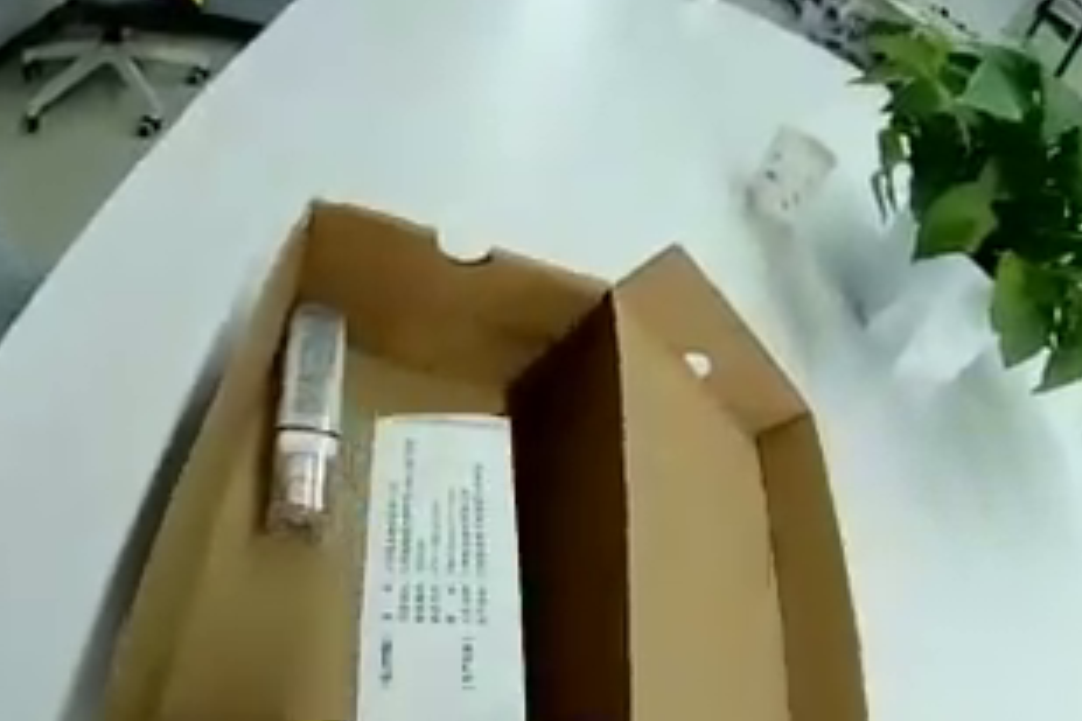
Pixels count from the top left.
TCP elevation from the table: 0.168 metres
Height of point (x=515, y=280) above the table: 0.078 metres
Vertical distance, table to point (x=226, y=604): 0.000 metres
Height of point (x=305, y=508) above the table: 0.020 metres
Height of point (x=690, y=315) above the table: 0.084 metres
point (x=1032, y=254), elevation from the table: 0.174 metres
